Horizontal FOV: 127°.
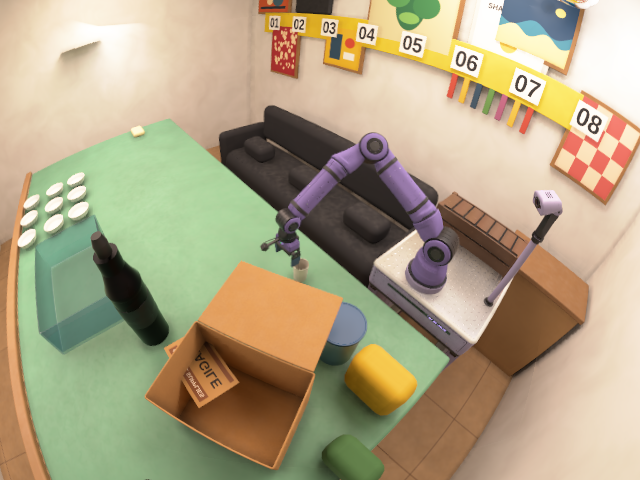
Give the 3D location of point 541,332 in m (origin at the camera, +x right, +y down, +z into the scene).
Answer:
(1.469, 0.613, 1.460)

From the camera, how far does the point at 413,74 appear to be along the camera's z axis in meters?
1.977

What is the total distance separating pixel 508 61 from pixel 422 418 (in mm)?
2417

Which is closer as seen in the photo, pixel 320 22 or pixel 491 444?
pixel 491 444

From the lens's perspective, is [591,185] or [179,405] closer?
[179,405]

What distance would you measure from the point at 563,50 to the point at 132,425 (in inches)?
110.19

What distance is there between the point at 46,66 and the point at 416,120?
12.387 ft

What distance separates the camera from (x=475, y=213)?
1.378 metres

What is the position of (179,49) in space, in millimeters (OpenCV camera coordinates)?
(-1691, -2293, 2675)

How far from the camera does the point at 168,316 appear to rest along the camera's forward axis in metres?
1.060

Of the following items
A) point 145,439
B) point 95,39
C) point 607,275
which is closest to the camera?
point 145,439

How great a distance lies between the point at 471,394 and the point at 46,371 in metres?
2.512

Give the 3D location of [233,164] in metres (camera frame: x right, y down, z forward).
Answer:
(-0.945, -0.825, 2.998)

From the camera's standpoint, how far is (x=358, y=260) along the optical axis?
2.105m

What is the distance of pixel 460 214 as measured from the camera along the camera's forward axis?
4.444 feet

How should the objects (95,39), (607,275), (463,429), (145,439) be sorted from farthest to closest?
(95,39)
(463,429)
(607,275)
(145,439)

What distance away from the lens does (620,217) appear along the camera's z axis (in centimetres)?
117.4

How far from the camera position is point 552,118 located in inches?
51.64

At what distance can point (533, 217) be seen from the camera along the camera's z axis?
5.690ft

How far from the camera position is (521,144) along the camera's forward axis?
5.239 feet

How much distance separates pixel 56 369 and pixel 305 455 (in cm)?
106.2

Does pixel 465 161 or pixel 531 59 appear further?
pixel 465 161

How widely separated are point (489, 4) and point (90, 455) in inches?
120.85
